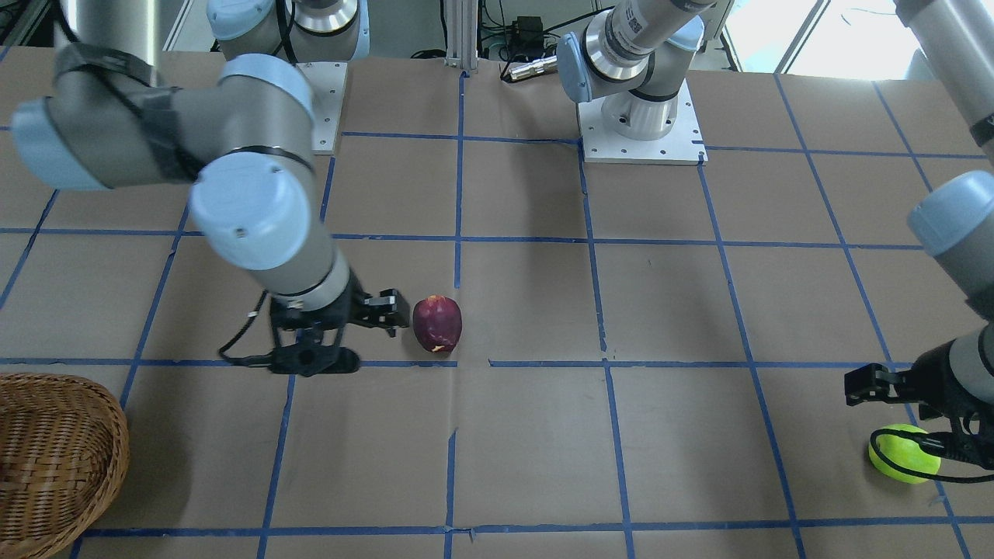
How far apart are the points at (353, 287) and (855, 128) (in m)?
1.149
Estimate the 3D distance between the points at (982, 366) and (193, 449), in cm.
93.4
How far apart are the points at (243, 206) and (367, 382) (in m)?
0.495
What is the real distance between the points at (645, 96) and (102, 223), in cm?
100.6
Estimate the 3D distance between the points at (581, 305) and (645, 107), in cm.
42.8
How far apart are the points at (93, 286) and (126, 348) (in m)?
0.145
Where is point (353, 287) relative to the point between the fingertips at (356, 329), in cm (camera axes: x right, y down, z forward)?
3.3, -5.4, -13.9
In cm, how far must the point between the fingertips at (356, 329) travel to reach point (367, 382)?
17.4
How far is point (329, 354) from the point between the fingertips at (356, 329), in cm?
18.3
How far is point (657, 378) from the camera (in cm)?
85.8
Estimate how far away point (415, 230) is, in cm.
98.1
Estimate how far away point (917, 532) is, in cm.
76.4
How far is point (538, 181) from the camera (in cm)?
104.4
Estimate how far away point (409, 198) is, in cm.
101.5
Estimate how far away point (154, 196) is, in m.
0.989
